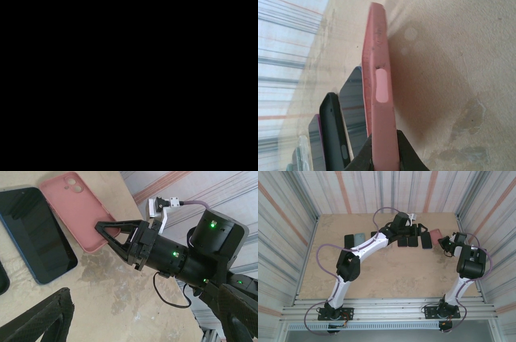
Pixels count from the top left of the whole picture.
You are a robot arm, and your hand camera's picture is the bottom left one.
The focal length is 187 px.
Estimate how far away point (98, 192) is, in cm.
41.2
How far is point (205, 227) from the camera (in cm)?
26.3
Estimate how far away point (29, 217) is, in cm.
28.0
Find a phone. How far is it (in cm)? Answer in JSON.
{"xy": [31, 232], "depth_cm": 27.6}
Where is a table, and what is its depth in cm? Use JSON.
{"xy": [109, 308], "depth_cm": 33.4}
